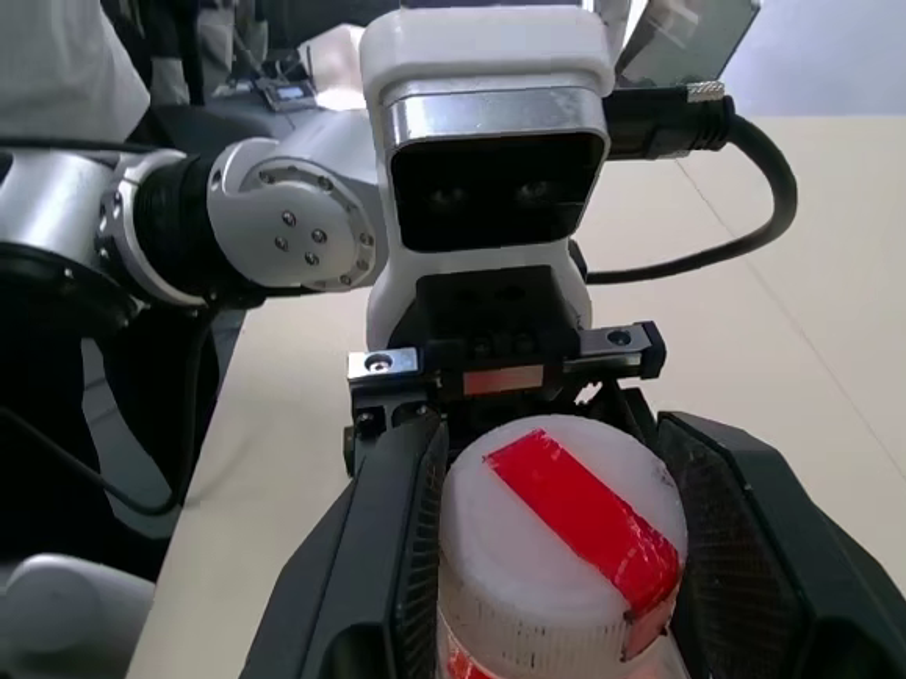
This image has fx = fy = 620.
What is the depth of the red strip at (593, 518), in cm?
9.0
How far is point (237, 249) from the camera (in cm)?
23.6
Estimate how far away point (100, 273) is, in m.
0.253
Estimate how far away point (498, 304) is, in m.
0.146
